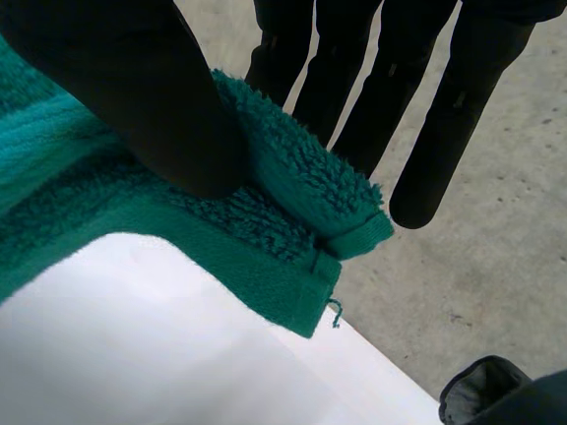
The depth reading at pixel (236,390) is 314 mm.
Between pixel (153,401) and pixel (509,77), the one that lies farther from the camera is pixel (509,77).
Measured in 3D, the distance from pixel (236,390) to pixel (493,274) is 371 mm.
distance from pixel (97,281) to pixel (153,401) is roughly 118 mm
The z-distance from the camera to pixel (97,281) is 328 mm.
